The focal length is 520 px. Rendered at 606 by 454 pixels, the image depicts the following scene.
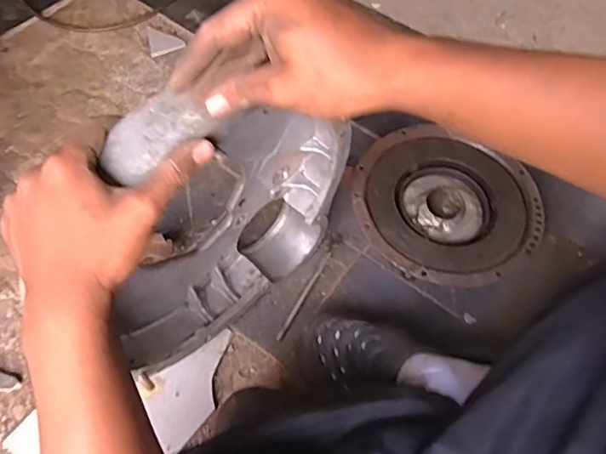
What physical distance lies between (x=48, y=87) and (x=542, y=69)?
0.87 m

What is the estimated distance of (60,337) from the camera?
0.30 m

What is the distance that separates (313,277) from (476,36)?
67.8 cm

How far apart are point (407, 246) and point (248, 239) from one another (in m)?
0.23

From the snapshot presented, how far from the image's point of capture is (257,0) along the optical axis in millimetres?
304

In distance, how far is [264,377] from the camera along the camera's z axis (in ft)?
2.18

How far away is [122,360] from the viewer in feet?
1.04

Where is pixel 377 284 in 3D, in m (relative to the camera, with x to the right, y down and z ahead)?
(0.104, 0.081, 0.736)

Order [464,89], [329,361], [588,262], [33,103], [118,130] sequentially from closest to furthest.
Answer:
[464,89] → [118,130] → [329,361] → [588,262] → [33,103]

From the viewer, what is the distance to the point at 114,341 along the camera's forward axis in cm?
31.6

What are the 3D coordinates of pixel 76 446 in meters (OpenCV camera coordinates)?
(-0.125, 0.121, 0.289)

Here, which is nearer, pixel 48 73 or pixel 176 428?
pixel 176 428

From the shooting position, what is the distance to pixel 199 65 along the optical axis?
1.081 feet

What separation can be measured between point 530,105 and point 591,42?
0.96m

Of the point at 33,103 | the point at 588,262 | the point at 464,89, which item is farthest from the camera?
the point at 33,103

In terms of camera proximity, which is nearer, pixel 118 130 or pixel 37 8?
pixel 118 130

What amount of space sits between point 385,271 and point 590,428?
459mm

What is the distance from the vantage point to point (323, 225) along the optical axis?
0.69m

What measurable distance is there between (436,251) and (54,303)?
20.40 inches

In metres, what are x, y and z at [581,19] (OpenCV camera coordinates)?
(0.586, -0.435, 1.102)

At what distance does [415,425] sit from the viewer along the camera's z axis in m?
0.45

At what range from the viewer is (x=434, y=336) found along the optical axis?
70.8cm

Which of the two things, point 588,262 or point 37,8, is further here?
point 37,8
